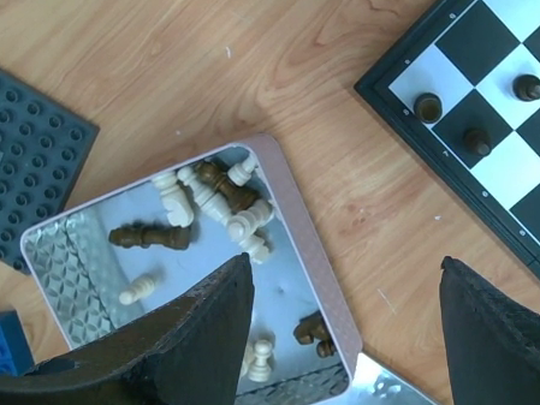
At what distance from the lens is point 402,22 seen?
31.1 cm

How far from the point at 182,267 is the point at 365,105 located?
175mm

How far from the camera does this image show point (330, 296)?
1.084ft

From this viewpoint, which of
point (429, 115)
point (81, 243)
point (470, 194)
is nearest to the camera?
point (429, 115)

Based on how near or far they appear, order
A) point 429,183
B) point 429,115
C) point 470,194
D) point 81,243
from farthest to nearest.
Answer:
1. point 81,243
2. point 429,183
3. point 470,194
4. point 429,115

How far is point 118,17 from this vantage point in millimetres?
353

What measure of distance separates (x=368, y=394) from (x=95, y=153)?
0.864 ft

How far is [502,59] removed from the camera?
0.284 m

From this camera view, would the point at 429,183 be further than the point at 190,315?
Yes

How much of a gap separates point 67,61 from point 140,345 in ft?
1.064

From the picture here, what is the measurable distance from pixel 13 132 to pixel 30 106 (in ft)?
0.080

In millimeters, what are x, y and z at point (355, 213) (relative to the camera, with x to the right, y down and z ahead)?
(59, 7, 352)

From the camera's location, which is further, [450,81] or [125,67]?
[125,67]

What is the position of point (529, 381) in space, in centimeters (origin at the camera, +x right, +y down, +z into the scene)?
(3.8, 2.7, 7.2)

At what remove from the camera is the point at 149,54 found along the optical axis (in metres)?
0.355

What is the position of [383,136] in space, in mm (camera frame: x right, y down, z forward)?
(74, -43, 333)

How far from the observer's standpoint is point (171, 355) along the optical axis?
83 mm

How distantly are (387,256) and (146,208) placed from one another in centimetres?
17.4

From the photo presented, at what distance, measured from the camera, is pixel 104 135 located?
37.9cm

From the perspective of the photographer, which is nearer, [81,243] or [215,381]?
[215,381]

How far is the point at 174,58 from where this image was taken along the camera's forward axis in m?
0.352

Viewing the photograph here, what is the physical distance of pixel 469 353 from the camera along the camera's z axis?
0.351 feet

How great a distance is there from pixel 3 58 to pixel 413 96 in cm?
27.6
